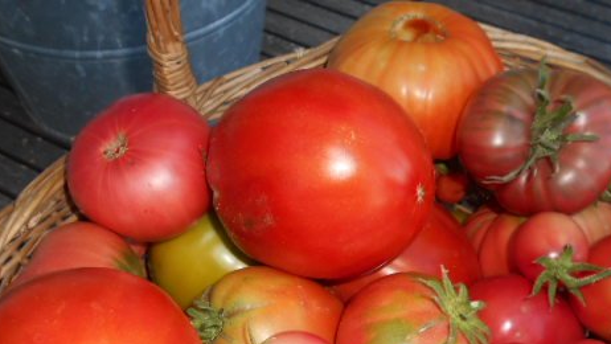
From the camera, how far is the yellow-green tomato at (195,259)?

It's roughly 0.52m from the lens.

